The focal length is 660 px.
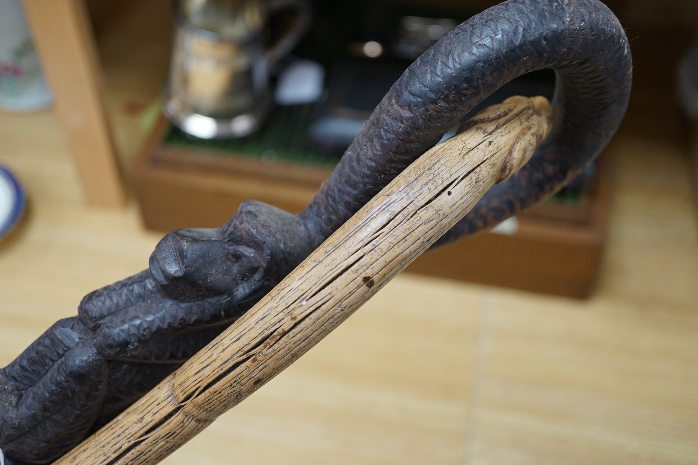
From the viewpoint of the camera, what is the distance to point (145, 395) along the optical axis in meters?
0.38

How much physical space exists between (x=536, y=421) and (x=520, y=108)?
0.53m

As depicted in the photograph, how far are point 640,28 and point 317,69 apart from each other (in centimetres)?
58

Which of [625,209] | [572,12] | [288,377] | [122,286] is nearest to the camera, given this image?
[572,12]

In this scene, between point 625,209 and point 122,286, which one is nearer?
point 122,286

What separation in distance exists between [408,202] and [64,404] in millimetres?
237

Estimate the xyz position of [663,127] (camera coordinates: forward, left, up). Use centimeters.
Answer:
(106, -51, 17)

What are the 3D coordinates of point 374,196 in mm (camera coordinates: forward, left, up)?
(348, -14, 19)

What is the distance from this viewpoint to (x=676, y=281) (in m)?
0.91

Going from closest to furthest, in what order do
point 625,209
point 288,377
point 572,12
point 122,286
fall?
point 572,12, point 122,286, point 288,377, point 625,209

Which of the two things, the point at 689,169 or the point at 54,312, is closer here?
the point at 54,312

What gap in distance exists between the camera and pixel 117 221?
0.95m

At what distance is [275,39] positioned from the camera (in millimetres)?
996

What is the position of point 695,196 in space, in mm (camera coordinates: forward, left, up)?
(987, -518, 54)

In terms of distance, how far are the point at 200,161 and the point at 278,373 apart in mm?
571

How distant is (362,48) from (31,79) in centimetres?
51

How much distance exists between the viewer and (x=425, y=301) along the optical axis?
0.90 metres

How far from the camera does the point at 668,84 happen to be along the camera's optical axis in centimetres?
111

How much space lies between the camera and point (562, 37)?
12.6 inches

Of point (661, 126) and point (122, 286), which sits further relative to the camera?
point (661, 126)

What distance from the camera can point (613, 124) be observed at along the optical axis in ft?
1.36

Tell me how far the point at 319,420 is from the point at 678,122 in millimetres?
753

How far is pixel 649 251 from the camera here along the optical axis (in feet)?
3.08
